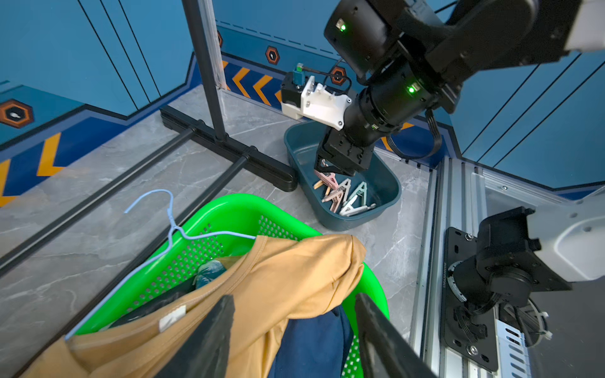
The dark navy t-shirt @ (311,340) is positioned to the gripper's right.
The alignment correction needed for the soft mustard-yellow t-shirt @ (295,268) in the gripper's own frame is 0.1 centimeters left and 9.5 centimeters down.
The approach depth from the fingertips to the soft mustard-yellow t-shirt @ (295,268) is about 10.8 centimeters.
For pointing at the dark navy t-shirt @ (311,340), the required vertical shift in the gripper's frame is down.
